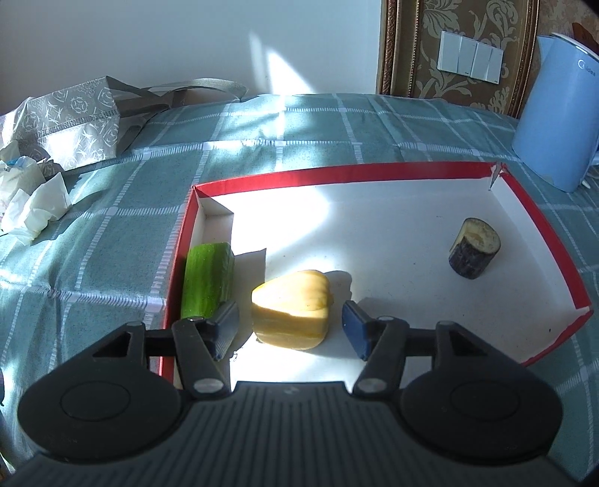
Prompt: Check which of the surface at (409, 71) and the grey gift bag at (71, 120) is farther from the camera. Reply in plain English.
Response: Checking the surface at (409, 71) against the grey gift bag at (71, 120), the farther from the camera turns out to be the surface at (409, 71).

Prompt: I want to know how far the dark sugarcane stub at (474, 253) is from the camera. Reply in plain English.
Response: The estimated depth of the dark sugarcane stub at (474, 253) from the camera is 6.6 inches.

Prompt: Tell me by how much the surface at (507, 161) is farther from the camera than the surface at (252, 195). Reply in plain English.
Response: With the surface at (252, 195) set to zero depth, the surface at (507, 161) sits at 2.6 inches.

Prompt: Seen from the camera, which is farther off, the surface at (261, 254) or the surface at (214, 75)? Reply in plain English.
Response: Depth comparison of the surface at (261, 254) and the surface at (214, 75): the farther is the surface at (214, 75).

